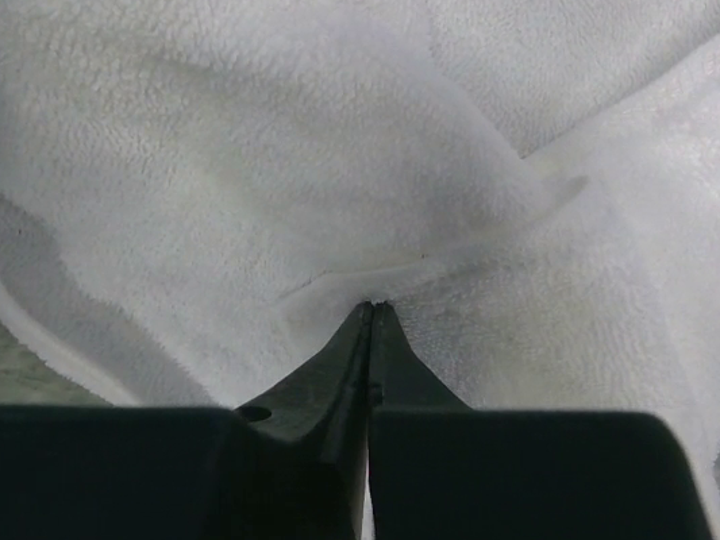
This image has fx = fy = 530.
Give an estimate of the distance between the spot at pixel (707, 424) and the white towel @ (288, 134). 171 mm
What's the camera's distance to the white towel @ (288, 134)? 122 mm
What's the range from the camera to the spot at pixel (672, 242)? 154 mm
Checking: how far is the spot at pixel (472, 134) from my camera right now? 122 mm
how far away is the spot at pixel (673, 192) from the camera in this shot 148 mm
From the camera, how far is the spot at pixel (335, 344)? 112 mm
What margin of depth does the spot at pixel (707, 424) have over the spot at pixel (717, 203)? 29 mm
